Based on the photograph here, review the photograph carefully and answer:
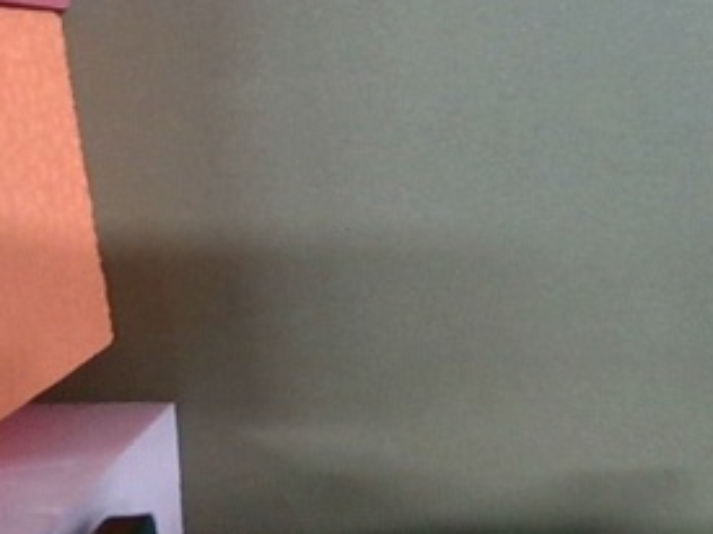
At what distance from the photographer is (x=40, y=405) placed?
192 millimetres

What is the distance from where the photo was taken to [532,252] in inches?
6.96

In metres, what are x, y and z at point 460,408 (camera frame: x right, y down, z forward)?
(0.019, 0.025, 0.184)

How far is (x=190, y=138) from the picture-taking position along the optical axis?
0.182 meters

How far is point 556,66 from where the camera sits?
0.556 ft

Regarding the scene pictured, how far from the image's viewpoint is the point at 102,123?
184mm

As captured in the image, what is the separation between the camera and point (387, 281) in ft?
0.597

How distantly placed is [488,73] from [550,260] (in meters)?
0.035

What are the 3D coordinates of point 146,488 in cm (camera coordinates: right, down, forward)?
(-3.4, 3.6, 17.9)

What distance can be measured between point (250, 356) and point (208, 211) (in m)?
0.027

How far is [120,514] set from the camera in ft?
0.558

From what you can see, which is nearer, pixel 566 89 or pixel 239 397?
pixel 566 89

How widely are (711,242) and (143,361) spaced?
104 mm

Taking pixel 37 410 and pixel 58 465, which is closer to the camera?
pixel 58 465

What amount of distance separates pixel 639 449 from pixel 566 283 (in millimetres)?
33

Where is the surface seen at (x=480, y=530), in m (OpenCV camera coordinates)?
(0.023, 0.048, 0.188)

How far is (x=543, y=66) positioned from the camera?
0.170 m

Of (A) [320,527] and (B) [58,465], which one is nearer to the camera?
(B) [58,465]

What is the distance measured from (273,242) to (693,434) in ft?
0.273

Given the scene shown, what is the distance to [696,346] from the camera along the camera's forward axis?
17.5cm

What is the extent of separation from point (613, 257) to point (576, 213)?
0.010 metres
